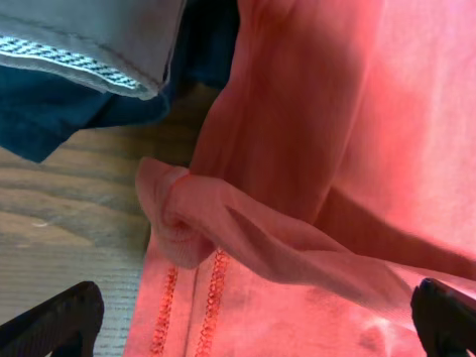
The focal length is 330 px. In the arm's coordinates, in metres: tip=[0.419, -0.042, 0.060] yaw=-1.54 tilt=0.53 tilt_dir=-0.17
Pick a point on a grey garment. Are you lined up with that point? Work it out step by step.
Grey garment: pixel (100, 41)
Where the gripper would land: (243, 265)
Offset right in the image ≈ -0.033 m
Offset up in the image ≈ 0.058 m
Image right, in the arm's axes = (cos(yaw), sin(yaw)) = (cos(-1.54), sin(-1.54)) = (0.031, -1.000)
Image up, in the arm's axes = (-sin(yaw), cos(yaw)) = (1.000, 0.031)
Move = offset right * image right + offset up * image up = -0.033 * (0.031, -1.000) + 0.058 * (1.000, 0.031) = (0.057, 0.035) m
New position = tip + move = (0.419, -0.042) + (0.057, 0.035) = (0.476, -0.007) m
Length of the move = sqrt(0.057^2 + 0.035^2) = 0.067 m
Lined up (within 0.02 m)? 0.067 >= 0.02, so no
